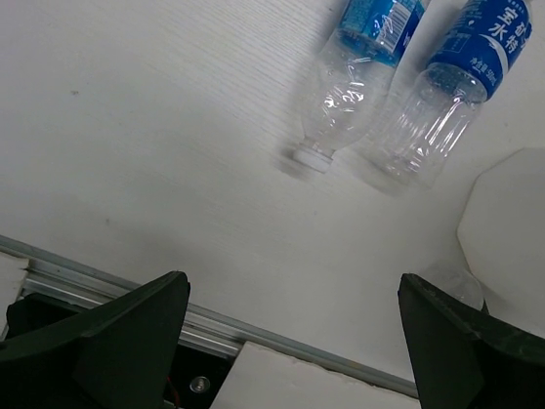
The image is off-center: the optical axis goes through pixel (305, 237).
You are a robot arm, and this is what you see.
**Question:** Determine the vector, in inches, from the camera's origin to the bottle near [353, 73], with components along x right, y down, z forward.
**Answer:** (1.6, -5.6, 13.1)

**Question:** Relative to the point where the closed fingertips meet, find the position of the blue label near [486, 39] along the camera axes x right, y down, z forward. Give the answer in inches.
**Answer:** (5.8, -6.8, 5.9)

